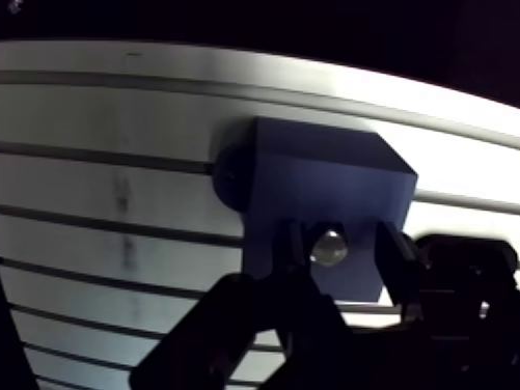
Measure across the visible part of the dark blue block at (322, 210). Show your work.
Real span: about 7.3 cm
Opposite edges: (251, 201), (403, 222)
Apparent span = sqrt((403 - 251)^2 + (222 - 201)^2) = 153 px
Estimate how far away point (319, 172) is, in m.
0.17
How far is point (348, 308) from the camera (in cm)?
29.7
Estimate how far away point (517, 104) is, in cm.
23.0
